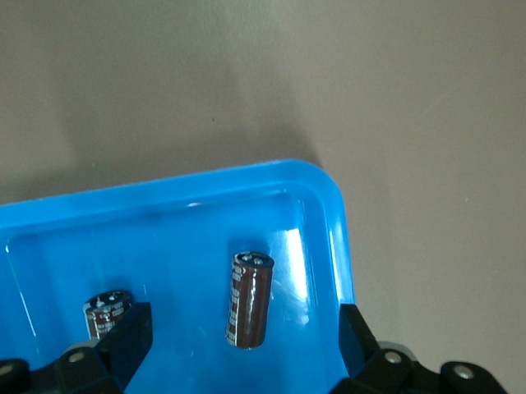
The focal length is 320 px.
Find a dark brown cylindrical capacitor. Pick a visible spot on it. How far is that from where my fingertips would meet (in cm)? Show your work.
Where the fingertips would meet: pixel (245, 320), depth ≈ 16.4 cm
Dark brown cylindrical capacitor: pixel (249, 301), depth ≈ 21.2 cm
Forward = object depth - fingertip depth = 21.2 - 16.4 = 4.8 cm
Right of the fingertips ≈ 0.0 cm
Down from the fingertips ≈ 0.5 cm
Straight-line distance = sqrt(forward^2 + right^2 + down^2) = sqrt(4.8^2 + 0.0^2 + 0.5^2) = 4.8 cm
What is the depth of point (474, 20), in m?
0.216
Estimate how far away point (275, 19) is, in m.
0.211
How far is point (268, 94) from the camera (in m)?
0.219
